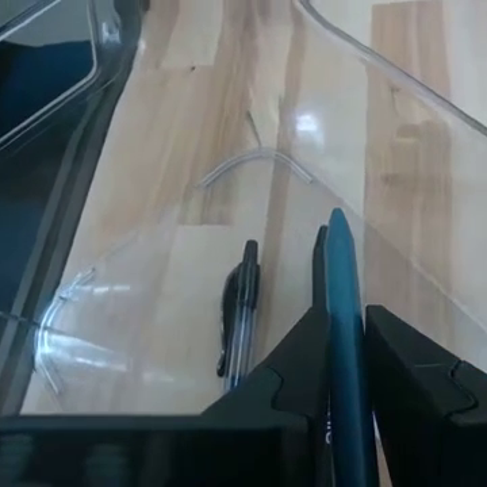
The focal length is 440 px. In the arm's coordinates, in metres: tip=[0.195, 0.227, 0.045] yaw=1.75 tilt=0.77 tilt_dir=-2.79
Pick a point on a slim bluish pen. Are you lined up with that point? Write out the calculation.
Slim bluish pen: at (341, 318)
Going straight down, the gripper lands at: (347, 319)
Offset right in the picture ≈ 0.000 m
Offset up in the picture ≈ -0.002 m
Picture right, in the arm's axes = (cos(yaw), sin(yaw)) = (cos(1.75), sin(1.75)) = (-0.178, 0.984)
Picture up, in the arm's axes = (-sin(yaw), cos(yaw)) = (-0.984, -0.178)
Move = offset right * picture right + offset up * picture up = 0.000 * (-0.178, 0.984) + (-0.002) * (-0.984, -0.178) = (0.002, 0.000) m
Target = tip + move = (0.195, 0.227) + (0.002, 0.000) = (0.197, 0.227) m
Distance to move = sqrt(0.002^2 + 0.000^2) = 0.002 m
Lined up (within 0.02 m)? 0.002 < 0.02, so yes
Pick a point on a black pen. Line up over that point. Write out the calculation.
Black pen: at (236, 310)
Going straight down, the gripper lands at: (347, 319)
Offset right in the picture ≈ -0.048 m
Offset up in the picture ≈ 0.019 m
Picture right, in the arm's axes = (cos(yaw), sin(yaw)) = (cos(1.75), sin(1.75)) = (-0.178, 0.984)
Picture up, in the arm's axes = (-sin(yaw), cos(yaw)) = (-0.984, -0.178)
Move = offset right * picture right + offset up * picture up = -0.048 * (-0.178, 0.984) + 0.019 * (-0.984, -0.178) = (-0.010, -0.051) m
Target = tip + move = (0.195, 0.227) + (-0.010, -0.051) = (0.185, 0.176) m
Distance to move = sqrt((-0.010)^2 + (-0.051)^2) = 0.052 m
Lined up before moving (within 0.02 m)? 0.052 >= 0.02, so no
